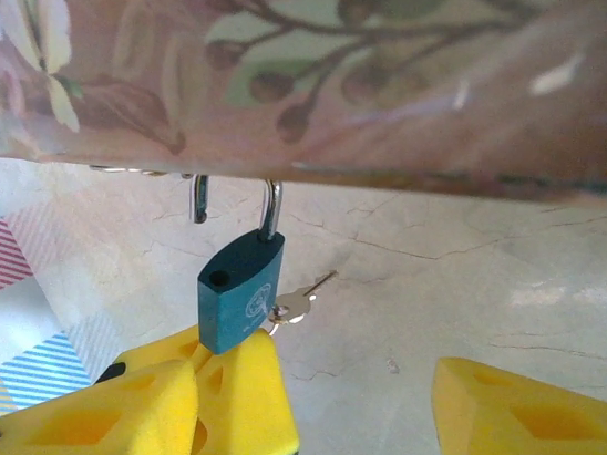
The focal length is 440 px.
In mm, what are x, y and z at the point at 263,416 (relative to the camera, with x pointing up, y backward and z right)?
(-50, -115, -11)

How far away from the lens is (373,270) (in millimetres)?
156

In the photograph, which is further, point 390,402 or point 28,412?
point 390,402

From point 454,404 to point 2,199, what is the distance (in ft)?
1.83

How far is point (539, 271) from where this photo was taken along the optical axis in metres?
0.12

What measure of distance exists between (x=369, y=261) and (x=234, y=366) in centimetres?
6.4

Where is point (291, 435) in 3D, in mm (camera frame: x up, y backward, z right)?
(-57, -121, -3)

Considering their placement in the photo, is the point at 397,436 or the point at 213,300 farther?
the point at 397,436

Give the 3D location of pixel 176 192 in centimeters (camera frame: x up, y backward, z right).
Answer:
(1.8, -22.5, -6.6)

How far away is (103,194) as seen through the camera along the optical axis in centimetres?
29.1

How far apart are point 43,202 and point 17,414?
37.4cm

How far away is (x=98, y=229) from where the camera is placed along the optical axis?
0.33 meters

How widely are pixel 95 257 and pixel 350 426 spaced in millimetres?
250

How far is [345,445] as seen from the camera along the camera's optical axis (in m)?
0.22

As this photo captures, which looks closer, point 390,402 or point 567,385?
point 567,385

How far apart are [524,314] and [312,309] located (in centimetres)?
8.8

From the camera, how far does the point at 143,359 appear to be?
0.407 feet

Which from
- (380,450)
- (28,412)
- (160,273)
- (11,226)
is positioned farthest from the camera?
(11,226)

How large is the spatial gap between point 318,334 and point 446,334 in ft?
0.21

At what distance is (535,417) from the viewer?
0.07 meters

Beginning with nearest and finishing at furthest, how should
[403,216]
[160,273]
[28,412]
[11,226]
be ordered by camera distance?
[28,412] < [403,216] < [160,273] < [11,226]

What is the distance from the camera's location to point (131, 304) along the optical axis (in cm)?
34.2

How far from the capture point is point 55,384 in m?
0.60
